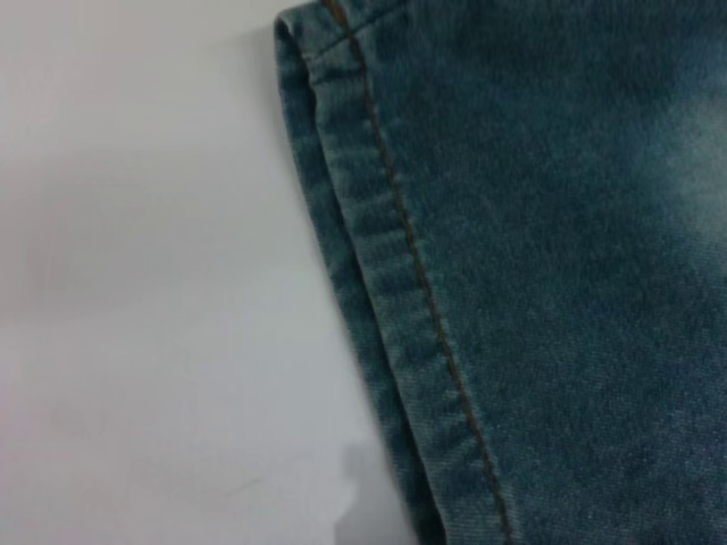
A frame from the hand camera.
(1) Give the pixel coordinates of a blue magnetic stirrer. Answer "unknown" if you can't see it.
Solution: unknown
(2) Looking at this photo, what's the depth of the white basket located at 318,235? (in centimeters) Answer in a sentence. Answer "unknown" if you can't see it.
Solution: unknown
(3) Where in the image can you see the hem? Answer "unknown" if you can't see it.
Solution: 386,284
